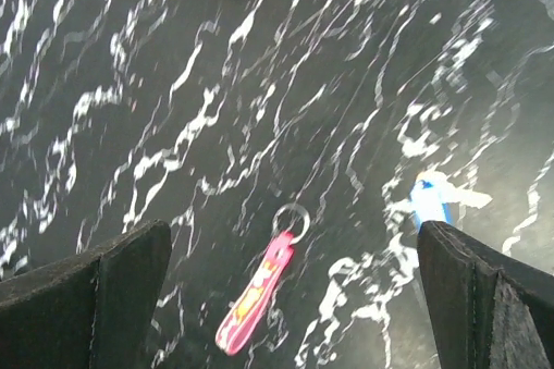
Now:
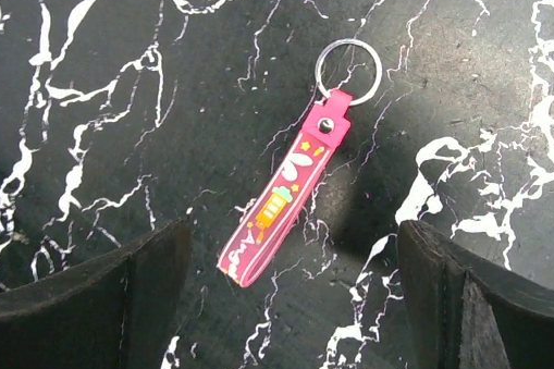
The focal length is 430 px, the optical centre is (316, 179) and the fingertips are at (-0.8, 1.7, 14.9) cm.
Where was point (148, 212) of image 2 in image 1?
[179, 309]
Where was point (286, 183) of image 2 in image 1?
[257, 286]
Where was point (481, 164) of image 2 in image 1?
[365, 274]
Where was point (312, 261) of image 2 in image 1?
[273, 338]
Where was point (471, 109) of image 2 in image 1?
[357, 242]
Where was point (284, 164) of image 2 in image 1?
[256, 275]
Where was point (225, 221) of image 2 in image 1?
[223, 313]
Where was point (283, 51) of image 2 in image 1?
[257, 213]
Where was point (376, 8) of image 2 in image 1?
[304, 189]
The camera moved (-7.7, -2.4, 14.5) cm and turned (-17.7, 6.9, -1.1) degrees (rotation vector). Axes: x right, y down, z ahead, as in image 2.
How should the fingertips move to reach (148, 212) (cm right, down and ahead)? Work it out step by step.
Match in image 1: (179, 309)
Lens distortion: small
With the camera's turn undone = (179, 309) rotated by (17.7, -6.9, 1.1) degrees = (125, 172)
Parallax in y = 172 - 212 = -40 px
Pixels from centre = 172 - 179 = -7 px
Depth = (focal length · move down - pixels from centre · move ahead) / parallax = (430 · (-2.4) - (-7) · 14.5) / (-40) = (-1032 - (-101.5)) / (-40) = -930.5 / (-40) = 23.3 cm
Right of the camera = (x - centre x) · depth / focal length = (148 - 316) · 23.3 / 430 = -9.1 cm
Down from the camera = (y - centre y) · depth / focal length = (212 - 179) · 23.3 / 430 = 1.8 cm
From the fingertips = (right, down, depth) - fingertips = (-9.1, 1.8, 23.3) - (-0.8, 1.7, 14.9) = (-8.3, 0.1, 8.4) cm
Would the fingertips close on that exact spot? no
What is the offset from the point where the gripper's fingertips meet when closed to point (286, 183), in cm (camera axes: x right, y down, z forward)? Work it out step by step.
Match in image 1: (257, 286)
Lens distortion: small
With the camera's turn undone = (257, 286) rotated by (17.7, -6.9, 1.1) degrees = (204, 150)
Parallax in x = 204 - 286 = -82 px
Pixels from centre = 204 - 316 = -112 px
Depth = (focal length · move right - pixels from centre · move ahead) / parallax = (430 · (-7.7) - (-112) · 14.5) / (-82) = (-3311 - (-1624)) / (-82) = -1687 / (-82) = 20.6 cm
Right of the camera = (x - centre x) · depth / focal length = (286 - 316) · 20.6 / 430 = -1.4 cm
Down from the camera = (y - centre y) · depth / focal length = (183 - 179) · 20.6 / 430 = 0.2 cm
From the fingertips = (right, down, depth) - fingertips = (-1.4, 0.2, 20.6) - (-0.8, 1.7, 14.9) = (-0.6, -1.5, 5.7) cm
Would the fingertips close on that exact spot? no
